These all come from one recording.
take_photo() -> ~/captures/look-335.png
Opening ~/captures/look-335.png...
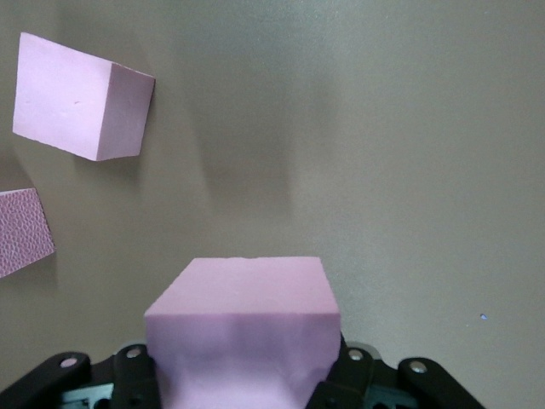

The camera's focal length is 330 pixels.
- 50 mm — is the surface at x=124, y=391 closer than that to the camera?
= nope
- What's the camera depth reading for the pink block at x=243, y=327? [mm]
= 110
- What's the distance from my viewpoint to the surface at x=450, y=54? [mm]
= 234
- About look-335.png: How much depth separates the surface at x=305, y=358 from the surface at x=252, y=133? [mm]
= 147
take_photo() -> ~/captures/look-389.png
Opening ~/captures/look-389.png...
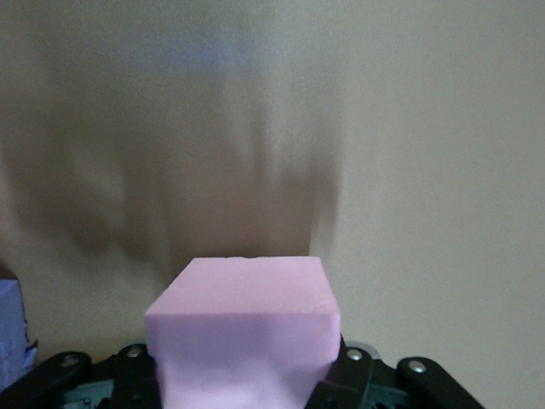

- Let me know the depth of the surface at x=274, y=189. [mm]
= 158
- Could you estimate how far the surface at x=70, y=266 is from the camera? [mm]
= 155
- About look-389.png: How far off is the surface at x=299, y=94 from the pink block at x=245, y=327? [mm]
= 99
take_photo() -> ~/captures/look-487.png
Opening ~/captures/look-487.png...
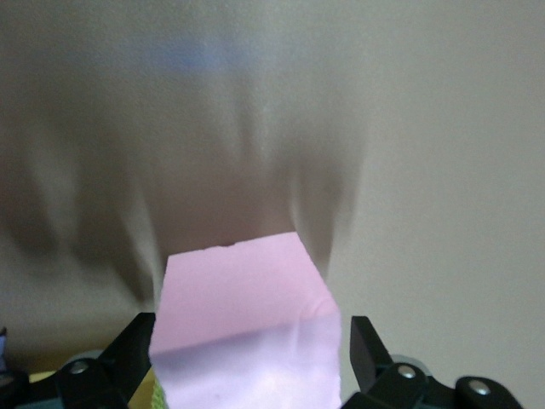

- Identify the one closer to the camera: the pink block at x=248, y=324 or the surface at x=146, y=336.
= pink block at x=248, y=324
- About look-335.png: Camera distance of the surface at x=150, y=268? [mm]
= 294
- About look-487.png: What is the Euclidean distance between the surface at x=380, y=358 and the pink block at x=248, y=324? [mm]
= 50
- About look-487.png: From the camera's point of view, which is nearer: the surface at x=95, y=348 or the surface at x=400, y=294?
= surface at x=95, y=348
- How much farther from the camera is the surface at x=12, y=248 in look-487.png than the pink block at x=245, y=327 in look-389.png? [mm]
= 30
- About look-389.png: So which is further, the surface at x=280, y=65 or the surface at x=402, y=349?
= surface at x=402, y=349
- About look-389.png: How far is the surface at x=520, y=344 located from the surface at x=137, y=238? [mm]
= 254
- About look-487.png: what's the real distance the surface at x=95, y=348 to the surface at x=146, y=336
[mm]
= 47
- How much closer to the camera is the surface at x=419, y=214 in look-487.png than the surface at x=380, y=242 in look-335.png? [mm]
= 98
